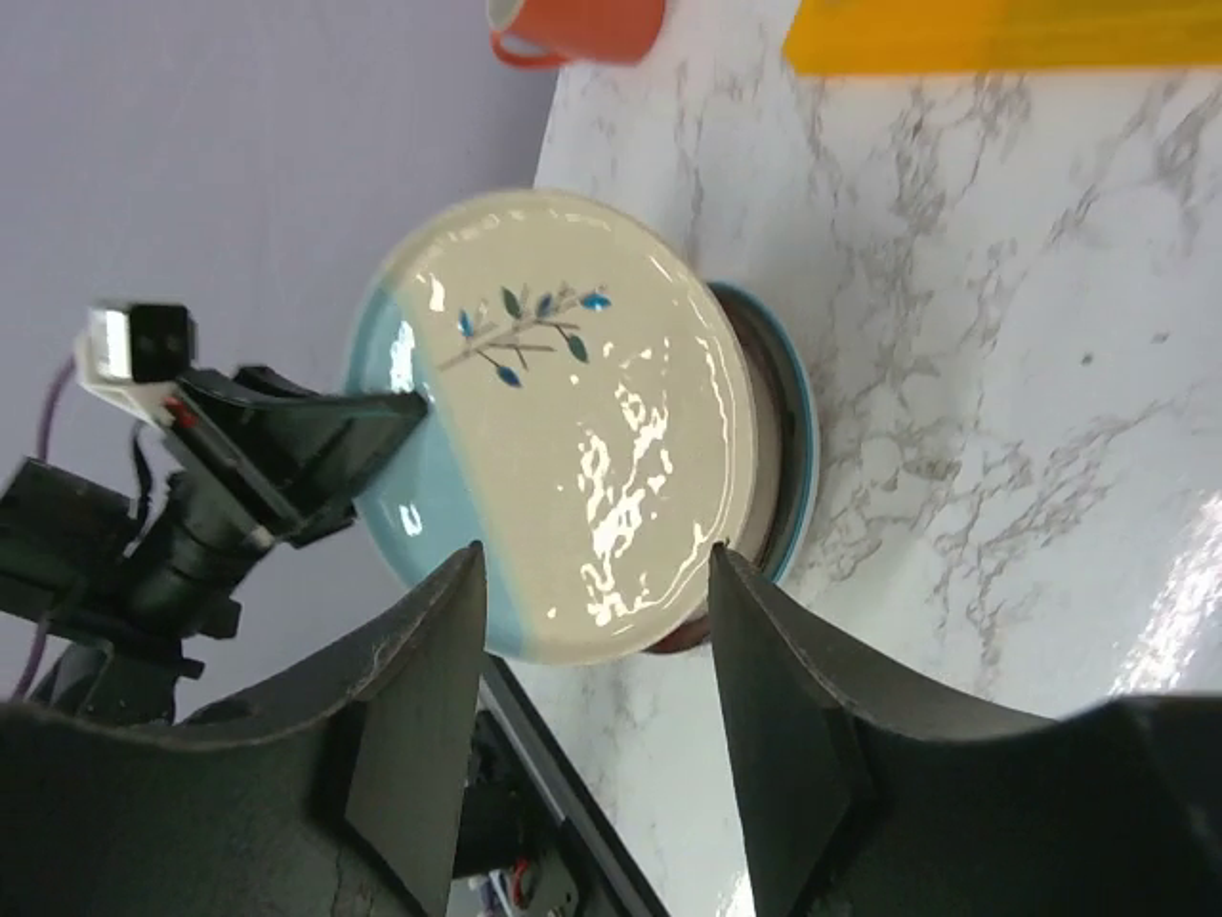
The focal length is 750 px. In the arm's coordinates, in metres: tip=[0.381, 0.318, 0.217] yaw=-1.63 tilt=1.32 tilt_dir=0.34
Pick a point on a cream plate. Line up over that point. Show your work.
Cream plate: pixel (583, 444)
Spot straight below the gripper: (1082, 592)
Gap right in the image ≈ -0.143 m
Gap up in the image ≈ 0.070 m
Image right, in the arm's axes = (cos(yaw), sin(yaw)) = (cos(-1.63), sin(-1.63)) = (-0.059, -0.998)
Image up, in the arm's axes = (-sin(yaw), cos(yaw)) = (0.998, -0.059)
Move = gap right * image right + gap up * image up = -0.143 * (-0.059, -0.998) + 0.070 * (0.998, -0.059) = (0.078, 0.139) m
New position = tip + move = (0.381, 0.318) + (0.078, 0.139) = (0.459, 0.457) m
Distance to move = sqrt(0.078^2 + 0.139^2) = 0.159 m
Lined up before moving (within 0.02 m)? 0.159 >= 0.02, so no
